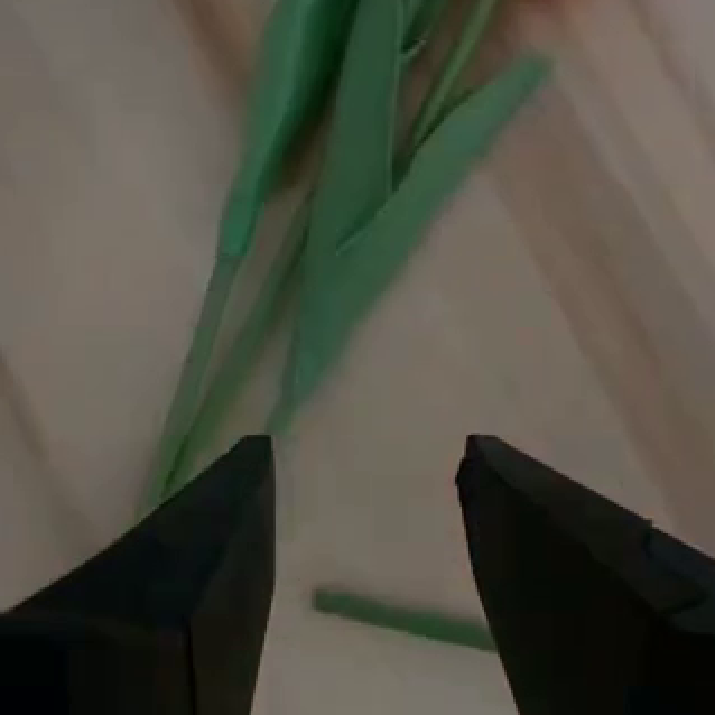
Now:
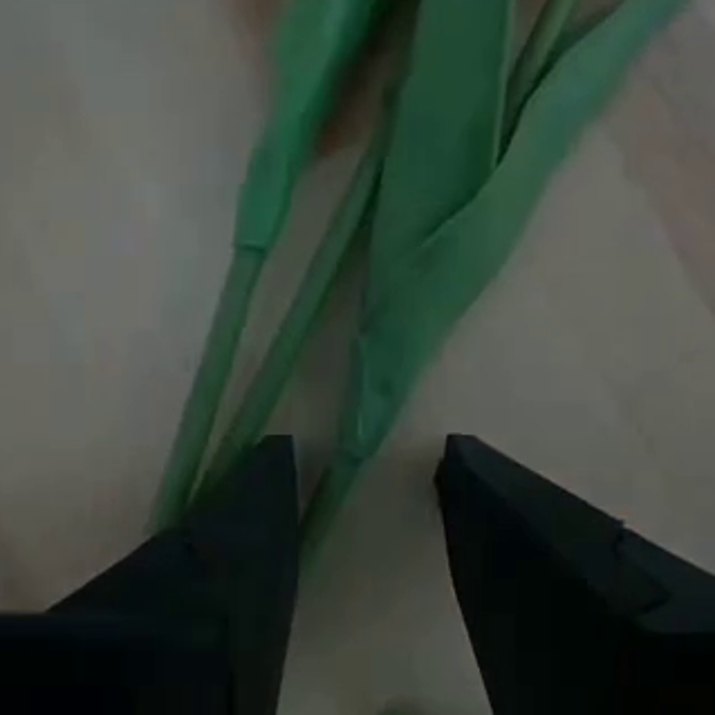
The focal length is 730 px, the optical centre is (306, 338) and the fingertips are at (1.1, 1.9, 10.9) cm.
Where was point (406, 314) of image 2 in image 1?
[332, 309]
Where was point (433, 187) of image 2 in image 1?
[345, 210]
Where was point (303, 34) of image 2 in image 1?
[259, 107]
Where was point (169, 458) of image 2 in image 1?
[167, 417]
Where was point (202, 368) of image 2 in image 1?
[192, 352]
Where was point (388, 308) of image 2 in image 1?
[317, 297]
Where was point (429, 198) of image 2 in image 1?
[342, 218]
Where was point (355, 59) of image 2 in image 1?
[298, 125]
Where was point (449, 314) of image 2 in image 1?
[358, 305]
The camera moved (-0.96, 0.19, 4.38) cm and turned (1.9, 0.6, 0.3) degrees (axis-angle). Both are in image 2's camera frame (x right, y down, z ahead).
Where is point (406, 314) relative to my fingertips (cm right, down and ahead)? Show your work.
Same point in image 1: (332, 309)
Lens distortion: small
Without the rotation = (332, 309) rotated by (-1.9, -0.6, -0.3) degrees = (324, 333)
Shift in x = 324 − 406 = -82 px
Pixels from centre = 324 − 306 = 18 px
Depth = (focal length × move right − pixels from centre × move ahead) / shift = (730 × (-0.96) − 18 × 4.38) / (-82) = (-700.8 − 78.84) / (-82) = -779.64 / (-82) = 9.5 cm
Right of the camera = (x − centre x) × depth / focal length = (406 − 306) × 9.5 / 730 = 1.3 cm
Down from the camera = (y − centre y) × depth / focal length = (314 − 338) × 9.5 / 730 = -0.3 cm
From the fingertips = (right, down, depth) − fingertips = (1.3, -0.3, 9.5) − (1.1, 1.9, 10.9) = (0.2, -2.2, -1.4) cm
Between the fingers? no
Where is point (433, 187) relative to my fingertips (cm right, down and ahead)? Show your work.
Same point in image 1: (345, 210)
Lens distortion: small
Without the rotation = (345, 210) rotated by (-1.9, -0.6, -0.3) degrees = (337, 235)
Shift in x = 337 − 433 = -96 px
Pixels from centre = 337 − 306 = 31 px
Depth = (focal length × move right − pixels from centre × move ahead) / shift = (730 × (-0.96) − 31 × 4.38) / (-96) = (-700.8 − 135.78) / (-96) = -836.58 / (-96) = 8.7 cm
Right of the camera = (x − centre x) × depth / focal length = (433 − 306) × 8.7 / 730 = 1.5 cm
Down from the camera = (y − centre y) × depth / focal length = (187 − 338) × 8.7 / 730 = -1.8 cm
From the fingertips = (right, down, depth) − fingertips = (1.5, -1.8, 8.7) − (1.1, 1.9, 10.9) = (0.4, -3.7, -2.2) cm
Between the fingers? no
